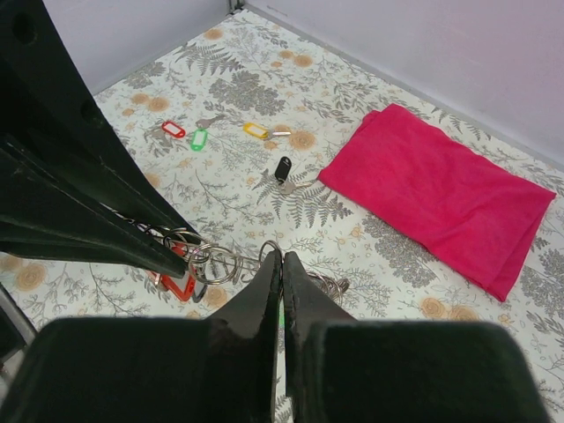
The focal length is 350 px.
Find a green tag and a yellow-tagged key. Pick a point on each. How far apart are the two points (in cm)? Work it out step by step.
Green tag: at (200, 134), depth ≈ 59.9 cm
Yellow-tagged key: at (253, 129), depth ≈ 60.4 cm
Gap in the image plane ≈ 9.2 cm
Depth gap = 60.4 - 59.9 = 0.5 cm
Distance = √(gap in the image plane² + depth gap²) = √(9.2² + 0.5²) = 9.2 cm
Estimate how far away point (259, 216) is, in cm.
51.6
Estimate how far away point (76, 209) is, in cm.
12.1
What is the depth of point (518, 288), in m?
0.461
